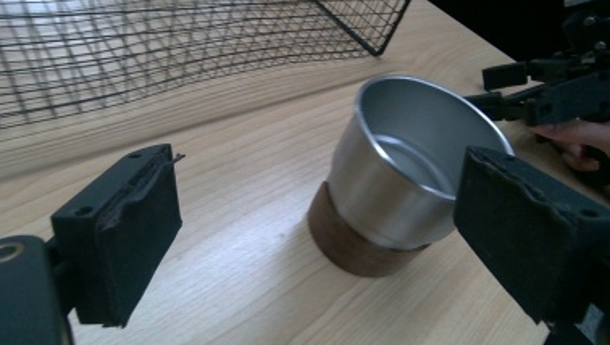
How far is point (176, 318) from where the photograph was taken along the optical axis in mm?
158

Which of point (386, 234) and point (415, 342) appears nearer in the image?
point (386, 234)

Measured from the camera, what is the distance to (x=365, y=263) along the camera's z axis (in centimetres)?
18.4

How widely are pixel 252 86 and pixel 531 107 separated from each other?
0.217 m

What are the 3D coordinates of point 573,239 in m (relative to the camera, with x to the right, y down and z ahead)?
(0.050, 0.012, 0.066)

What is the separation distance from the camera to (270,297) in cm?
17.6

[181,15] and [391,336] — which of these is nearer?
[391,336]

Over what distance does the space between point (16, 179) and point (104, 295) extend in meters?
0.152

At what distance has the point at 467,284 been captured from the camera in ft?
0.708

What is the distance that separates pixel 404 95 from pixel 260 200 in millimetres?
101

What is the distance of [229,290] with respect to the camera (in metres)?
0.172

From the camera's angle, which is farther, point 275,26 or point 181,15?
point 275,26

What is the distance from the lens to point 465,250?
23.3 centimetres

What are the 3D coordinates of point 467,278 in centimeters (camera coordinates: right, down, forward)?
(10.0, 6.6, 21.9)

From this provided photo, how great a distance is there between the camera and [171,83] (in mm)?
250

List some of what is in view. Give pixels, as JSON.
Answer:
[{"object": "cup", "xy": [404, 170]}, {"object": "basket", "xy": [154, 41]}]

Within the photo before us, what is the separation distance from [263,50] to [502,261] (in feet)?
0.904

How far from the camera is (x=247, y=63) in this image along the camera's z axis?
292mm
